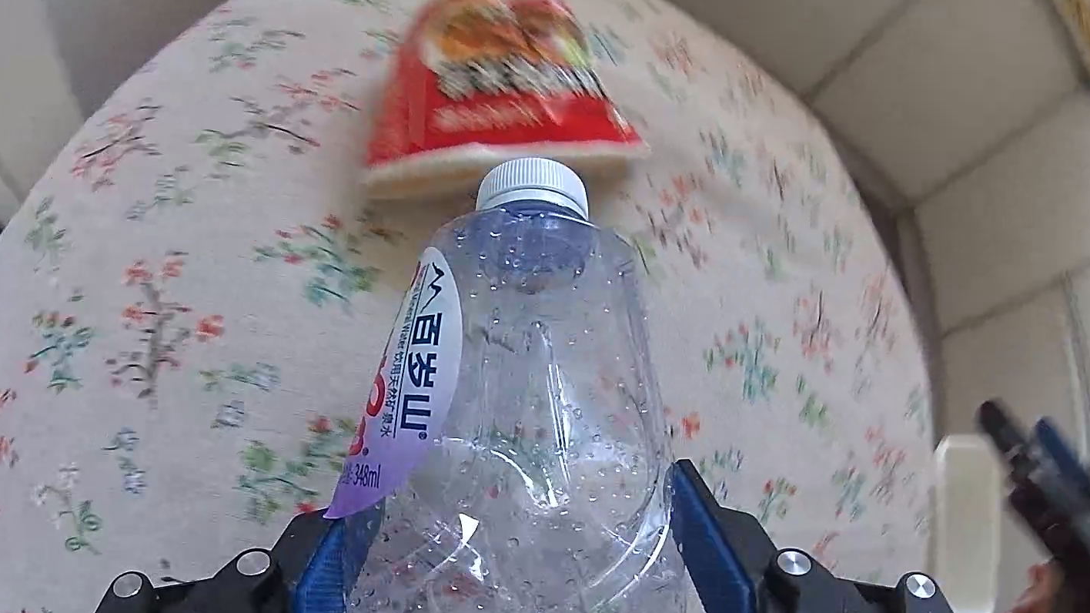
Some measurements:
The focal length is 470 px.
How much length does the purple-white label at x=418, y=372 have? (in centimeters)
5 centimeters
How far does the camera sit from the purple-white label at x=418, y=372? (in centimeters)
9 centimeters
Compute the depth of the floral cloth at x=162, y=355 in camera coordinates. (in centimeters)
14 centimeters
